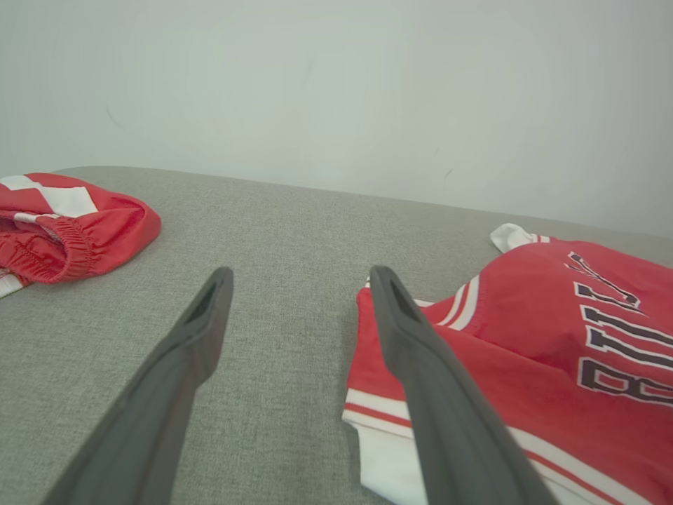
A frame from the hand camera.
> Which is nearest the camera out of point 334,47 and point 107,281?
point 107,281
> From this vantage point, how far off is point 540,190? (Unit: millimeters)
~655 millimetres
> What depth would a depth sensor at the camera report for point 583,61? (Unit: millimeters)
~555 millimetres
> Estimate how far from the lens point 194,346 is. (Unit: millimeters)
~77 millimetres
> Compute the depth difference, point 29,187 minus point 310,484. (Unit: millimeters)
~106 millimetres
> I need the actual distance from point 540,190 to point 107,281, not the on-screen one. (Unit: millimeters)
~697 millimetres
